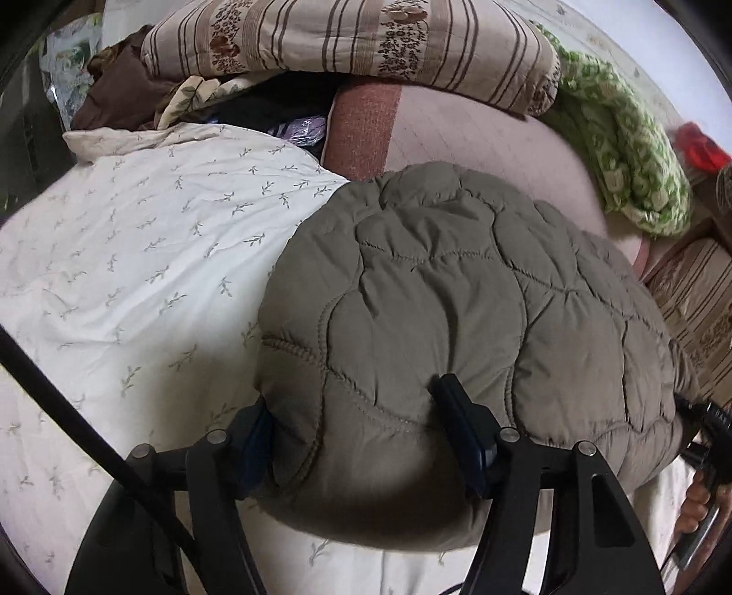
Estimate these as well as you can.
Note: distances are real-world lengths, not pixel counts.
The Euclidean distance from the spot at column 468, row 96 to the spot at column 428, row 365 measures eighteen inches.
The distance from the spot at column 234, row 236 to the spot at column 372, row 140 is eleven inches.
Looking through the camera, the spot at column 234, row 236 is about ten inches away.
Checking the spot at column 372, row 140 against the spot at column 288, row 269, the one with less depth is the spot at column 288, row 269.
Looking through the camera, the spot at column 452, row 385 is about four inches away.
The depth of the spot at column 428, row 365 is five inches.
The camera's distance to the spot at column 476, row 278 comes out to six inches.
